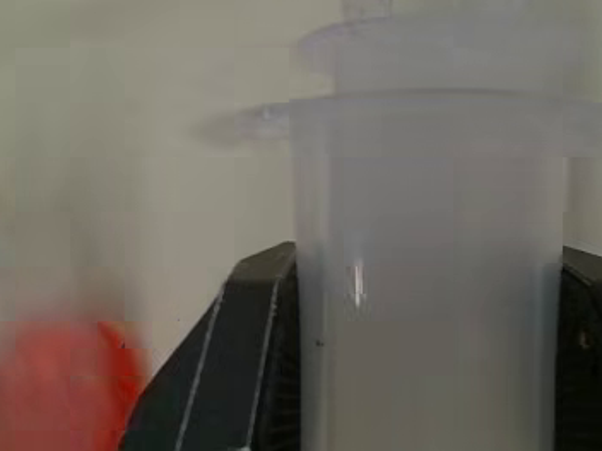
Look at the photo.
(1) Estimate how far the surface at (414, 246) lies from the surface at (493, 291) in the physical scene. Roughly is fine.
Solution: 1 cm
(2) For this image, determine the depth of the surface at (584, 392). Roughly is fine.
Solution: 7 cm
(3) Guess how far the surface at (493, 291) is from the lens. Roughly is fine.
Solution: 8 cm
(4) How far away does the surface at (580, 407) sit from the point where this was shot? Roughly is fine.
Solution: 7 cm
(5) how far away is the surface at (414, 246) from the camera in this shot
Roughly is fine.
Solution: 8 cm
